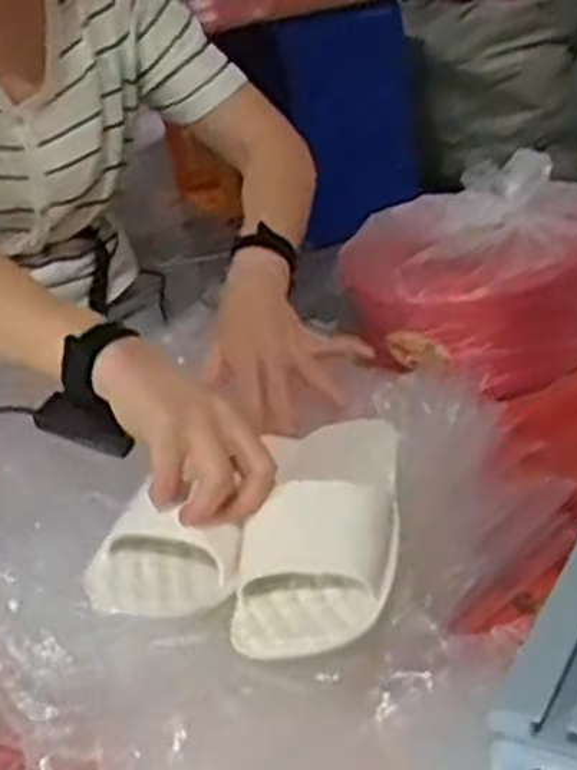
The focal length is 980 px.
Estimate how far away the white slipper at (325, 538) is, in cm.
69.4
